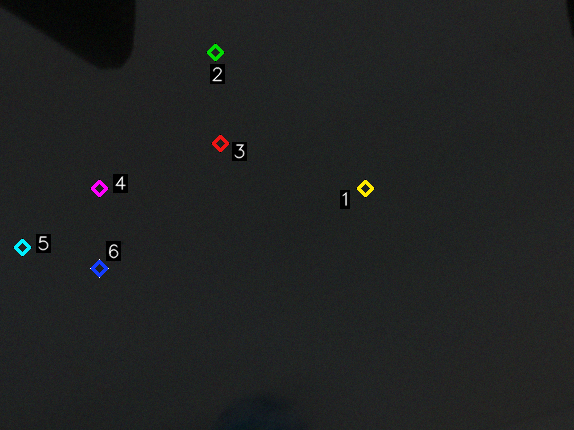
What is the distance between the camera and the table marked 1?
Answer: About 46.6 centimeters from the camera.
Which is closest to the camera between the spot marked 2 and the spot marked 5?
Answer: It looks like the spot marked 2 is nearer.
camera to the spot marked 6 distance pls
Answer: Close to 53.2 centimeters.
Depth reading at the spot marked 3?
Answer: It's roughly 44.8 centimeters from the lens.
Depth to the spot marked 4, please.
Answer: Maybe 48.1 centimeters.
